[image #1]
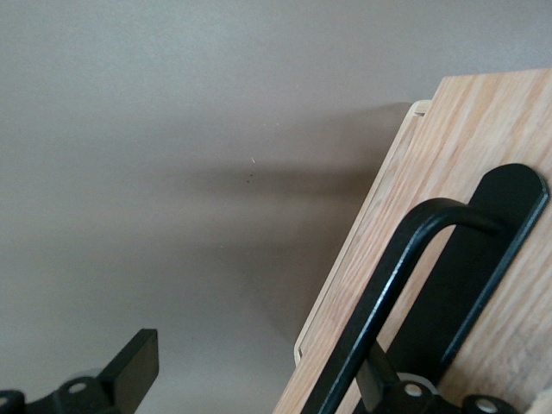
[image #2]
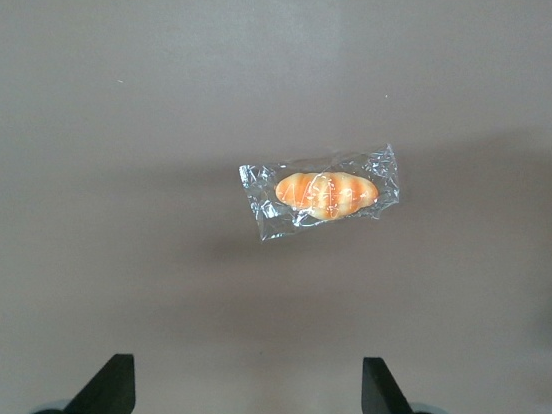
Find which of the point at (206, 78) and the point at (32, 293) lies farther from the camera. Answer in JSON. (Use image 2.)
{"result": "point at (32, 293)"}

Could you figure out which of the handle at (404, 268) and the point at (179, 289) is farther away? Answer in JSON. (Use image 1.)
{"result": "point at (179, 289)"}

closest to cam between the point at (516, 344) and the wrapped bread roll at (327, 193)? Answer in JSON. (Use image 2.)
{"result": "wrapped bread roll at (327, 193)"}

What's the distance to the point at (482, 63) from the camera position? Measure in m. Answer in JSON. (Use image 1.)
{"result_m": 0.356}

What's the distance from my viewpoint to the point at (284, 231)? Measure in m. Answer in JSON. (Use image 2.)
{"result_m": 0.541}

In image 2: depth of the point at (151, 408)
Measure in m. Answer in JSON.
{"result_m": 0.630}

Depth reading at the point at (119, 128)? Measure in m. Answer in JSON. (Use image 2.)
{"result_m": 0.499}

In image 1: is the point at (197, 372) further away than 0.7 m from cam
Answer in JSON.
{"result": false}

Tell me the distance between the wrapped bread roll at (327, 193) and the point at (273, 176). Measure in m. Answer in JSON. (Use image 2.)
{"result_m": 0.076}

